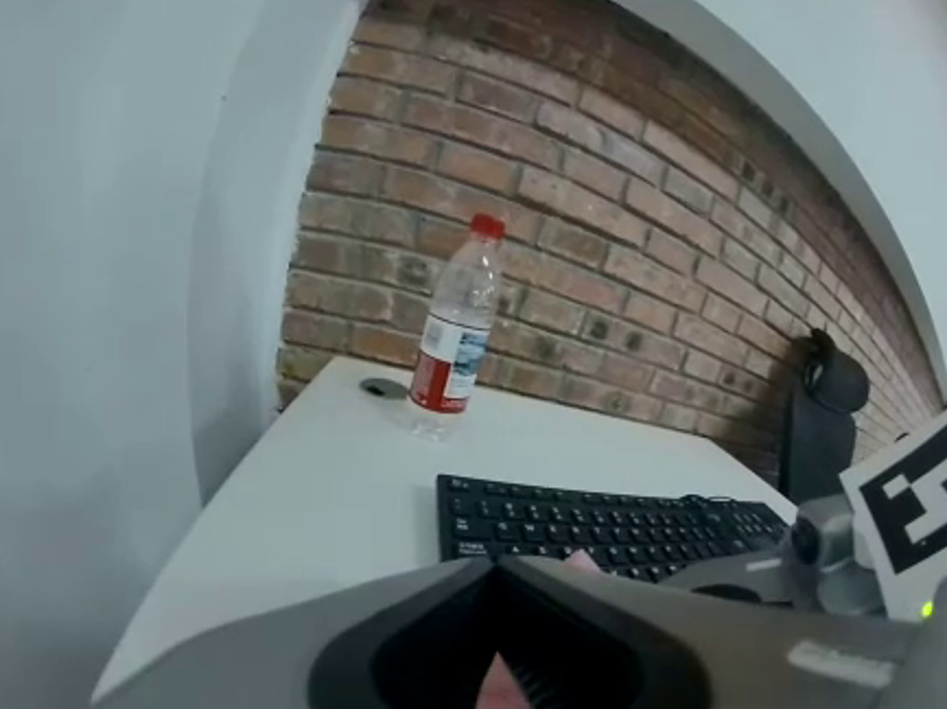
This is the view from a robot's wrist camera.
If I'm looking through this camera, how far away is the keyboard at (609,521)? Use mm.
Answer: roughly 241 mm
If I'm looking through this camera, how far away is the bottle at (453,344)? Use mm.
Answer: roughly 300 mm
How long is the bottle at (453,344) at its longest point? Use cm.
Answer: roughly 19.6 cm
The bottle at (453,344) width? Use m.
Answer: roughly 0.059 m
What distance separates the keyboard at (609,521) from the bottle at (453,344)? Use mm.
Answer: roughly 203 mm
